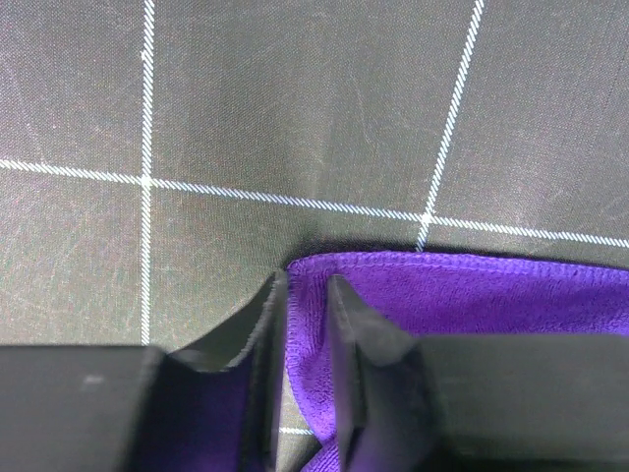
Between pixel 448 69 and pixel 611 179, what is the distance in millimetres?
77

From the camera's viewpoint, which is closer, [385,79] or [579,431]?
[579,431]

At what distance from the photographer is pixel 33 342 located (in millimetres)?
157

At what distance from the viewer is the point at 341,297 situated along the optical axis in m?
0.12

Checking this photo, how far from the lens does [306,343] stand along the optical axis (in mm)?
151

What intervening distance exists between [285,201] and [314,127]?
2.8cm

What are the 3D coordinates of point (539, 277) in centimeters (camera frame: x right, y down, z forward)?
(8.8, 1.6, 15.0)

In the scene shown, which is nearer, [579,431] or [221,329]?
[579,431]

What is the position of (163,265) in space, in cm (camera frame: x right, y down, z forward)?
(-5.9, 1.0, 14.8)

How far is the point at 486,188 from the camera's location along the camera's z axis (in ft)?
0.47

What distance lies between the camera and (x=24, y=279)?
0.15 metres

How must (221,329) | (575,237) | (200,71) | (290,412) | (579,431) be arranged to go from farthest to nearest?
(290,412) > (575,237) > (200,71) > (221,329) > (579,431)

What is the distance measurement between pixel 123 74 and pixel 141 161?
0.094ft

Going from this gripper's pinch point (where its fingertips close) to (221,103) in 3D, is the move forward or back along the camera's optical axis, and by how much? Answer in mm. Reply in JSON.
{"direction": "back", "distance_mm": 19}

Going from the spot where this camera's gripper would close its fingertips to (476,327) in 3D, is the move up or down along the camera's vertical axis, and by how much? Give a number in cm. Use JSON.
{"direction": "down", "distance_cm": 1.8}

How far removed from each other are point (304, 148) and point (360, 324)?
0.225 feet

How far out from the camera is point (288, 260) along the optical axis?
0.15m

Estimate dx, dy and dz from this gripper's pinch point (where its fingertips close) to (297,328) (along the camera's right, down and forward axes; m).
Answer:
(-0.004, 0.017, 0.000)

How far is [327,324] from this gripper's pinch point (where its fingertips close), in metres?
0.02

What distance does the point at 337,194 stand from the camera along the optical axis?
142mm

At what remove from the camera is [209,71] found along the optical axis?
12.7 cm

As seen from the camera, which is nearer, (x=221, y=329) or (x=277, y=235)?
(x=221, y=329)

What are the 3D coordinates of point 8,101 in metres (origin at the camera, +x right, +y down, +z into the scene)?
(-0.102, -0.045, 0.127)

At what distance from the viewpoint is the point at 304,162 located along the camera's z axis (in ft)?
0.45

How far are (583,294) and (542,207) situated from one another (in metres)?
0.04

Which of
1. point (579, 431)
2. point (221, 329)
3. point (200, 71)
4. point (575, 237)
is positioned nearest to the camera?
point (579, 431)

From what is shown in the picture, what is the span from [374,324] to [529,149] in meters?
0.09
